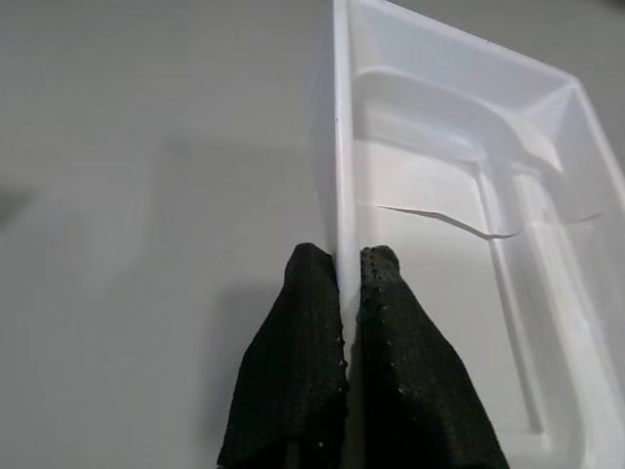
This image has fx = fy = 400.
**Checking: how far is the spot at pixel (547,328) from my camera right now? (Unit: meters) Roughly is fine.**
It's roughly 0.13m from the lens.

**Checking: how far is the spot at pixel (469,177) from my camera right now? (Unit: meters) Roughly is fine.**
It's roughly 0.16m from the lens.

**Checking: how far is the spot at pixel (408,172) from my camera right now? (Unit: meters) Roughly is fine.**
It's roughly 0.15m from the lens.

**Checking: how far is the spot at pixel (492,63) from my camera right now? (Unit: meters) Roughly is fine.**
It's roughly 0.15m from the lens.

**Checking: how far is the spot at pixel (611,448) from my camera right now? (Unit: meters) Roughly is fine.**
It's roughly 0.11m from the lens.

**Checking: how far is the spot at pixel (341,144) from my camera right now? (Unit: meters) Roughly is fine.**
It's roughly 0.09m from the lens.

